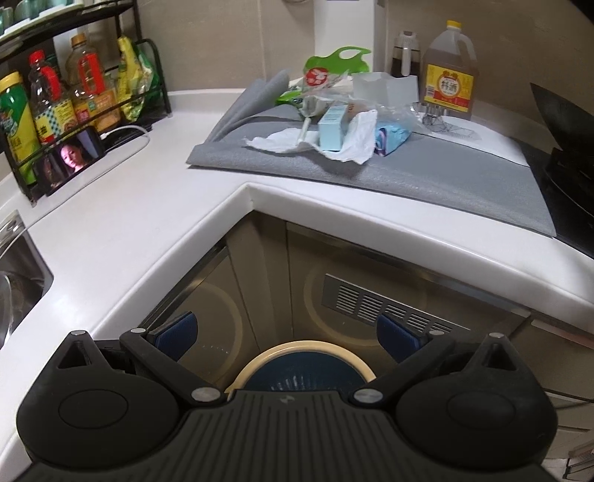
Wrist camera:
Give the depth of the spot at (169, 272) relative to the camera.

25.7 cm

Depth to the spot at (268, 99), please.

45.4 cm

In this picture, how far from the camera is the spot at (134, 184)?

35.9 cm

I need to know: is the spot at (305, 29) nearer the camera than the spot at (342, 77) is? True or false?

False

From the camera, how far is the spot at (159, 150)?

44.0 cm

